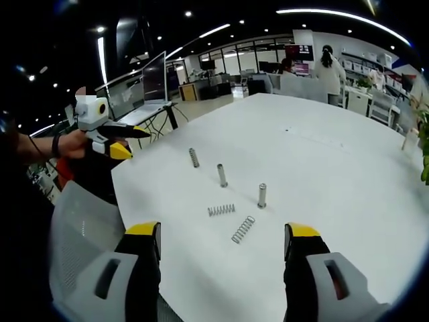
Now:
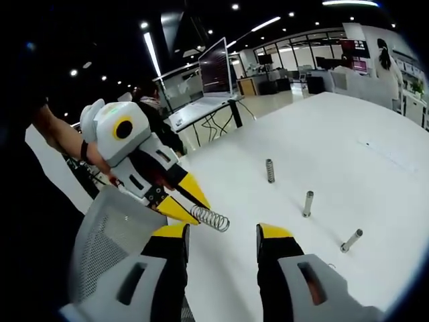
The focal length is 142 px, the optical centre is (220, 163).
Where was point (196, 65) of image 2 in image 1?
[140, 72]
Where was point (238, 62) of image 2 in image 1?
[182, 67]
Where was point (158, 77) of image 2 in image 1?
[104, 84]
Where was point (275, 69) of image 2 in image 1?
[218, 74]
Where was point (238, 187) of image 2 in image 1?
[172, 175]
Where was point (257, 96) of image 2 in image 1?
[198, 101]
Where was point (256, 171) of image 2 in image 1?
[186, 162]
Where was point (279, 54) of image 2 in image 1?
[223, 59]
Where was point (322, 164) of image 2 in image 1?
[241, 150]
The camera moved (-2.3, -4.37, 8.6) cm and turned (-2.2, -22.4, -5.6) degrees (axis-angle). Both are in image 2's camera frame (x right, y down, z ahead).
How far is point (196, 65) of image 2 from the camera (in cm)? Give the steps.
Same point in image 1: (140, 72)
Lens distortion: too large to triangulate
Depth ≈ 485.0 cm
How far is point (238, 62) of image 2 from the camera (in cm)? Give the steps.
Same point in image 1: (182, 67)
Lens distortion: too large to triangulate
Depth ≈ 478.1 cm
